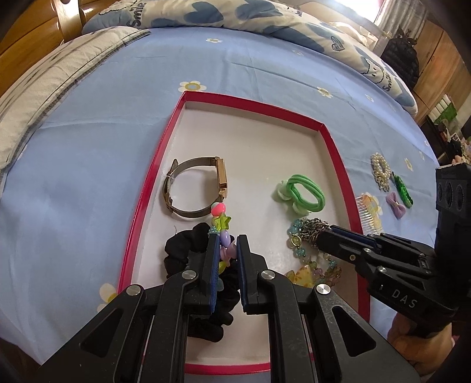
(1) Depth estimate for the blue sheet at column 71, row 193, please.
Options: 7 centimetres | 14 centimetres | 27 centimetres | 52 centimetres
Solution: 14 centimetres
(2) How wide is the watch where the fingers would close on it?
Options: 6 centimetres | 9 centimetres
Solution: 6 centimetres
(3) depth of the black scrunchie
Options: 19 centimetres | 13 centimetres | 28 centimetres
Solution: 13 centimetres
